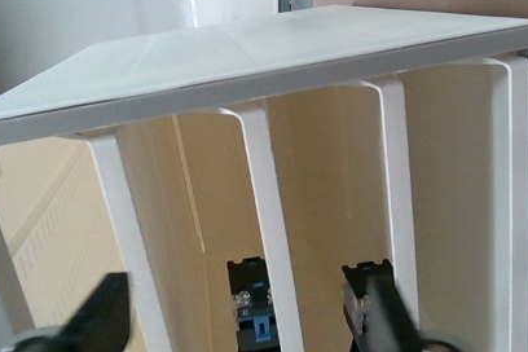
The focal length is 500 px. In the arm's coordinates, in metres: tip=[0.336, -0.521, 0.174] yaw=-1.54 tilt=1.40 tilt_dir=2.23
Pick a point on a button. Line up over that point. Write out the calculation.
Button: pixel (256, 335)
Where the gripper would land: right of the image
Error right in the image: about -0.049 m
Error up in the image: about -0.116 m
Image right, in the arm's axes = (cos(yaw), sin(yaw)) = (cos(-1.54), sin(-1.54)) = (0.031, -1.000)
Image up, in the arm's axes = (-sin(yaw), cos(yaw)) = (1.000, 0.031)
Move = error right * image right + error up * image up = -0.049 * (0.031, -1.000) + (-0.116) * (1.000, 0.031) = (-0.118, 0.045) m
Goal = tip + move = (0.336, -0.521) + (-0.118, 0.045) = (0.218, -0.476) m
Distance to move = sqrt((-0.118)^2 + 0.045^2) = 0.126 m
Lined up before moving (within 0.02 m)? 0.126 >= 0.02, so no
